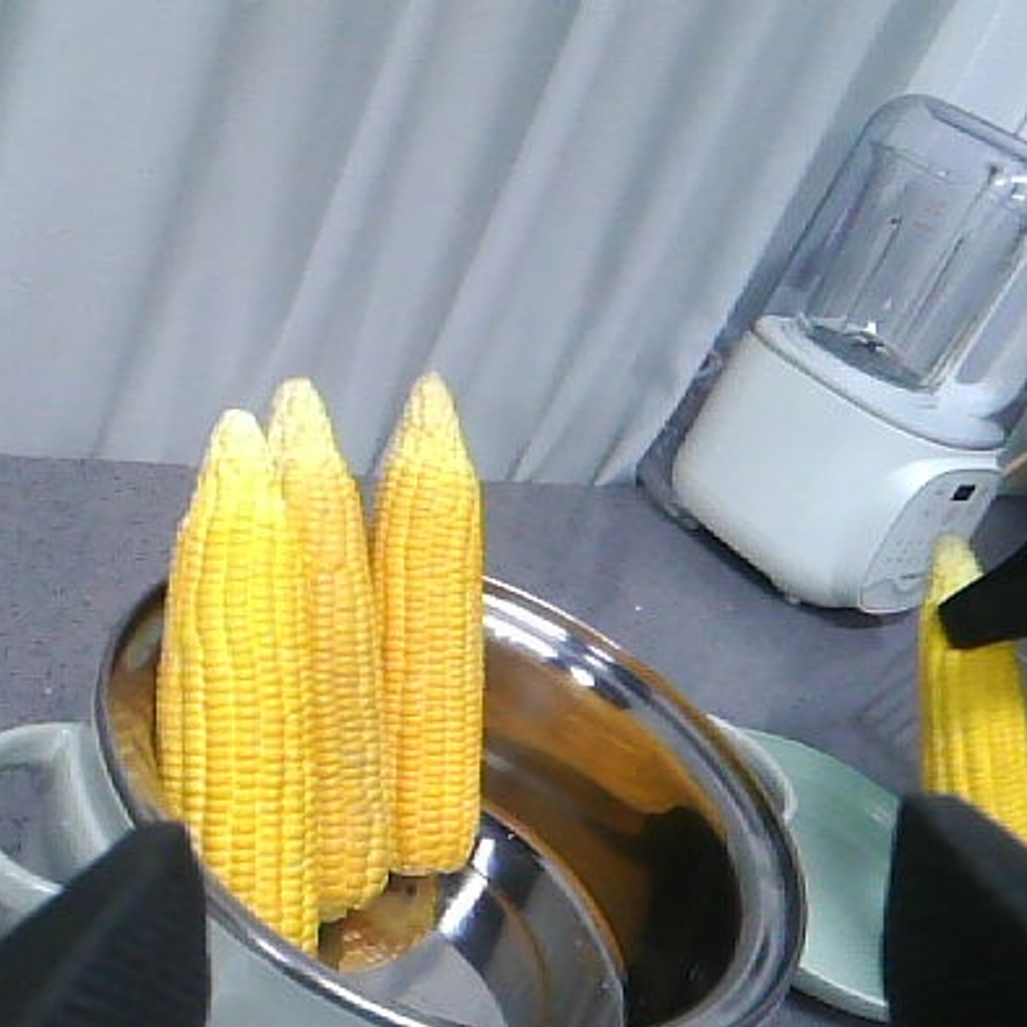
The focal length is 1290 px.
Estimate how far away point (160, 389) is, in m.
0.77
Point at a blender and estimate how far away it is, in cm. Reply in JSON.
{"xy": [843, 444], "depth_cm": 94.2}
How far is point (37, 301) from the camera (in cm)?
66.9
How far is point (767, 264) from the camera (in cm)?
98.6
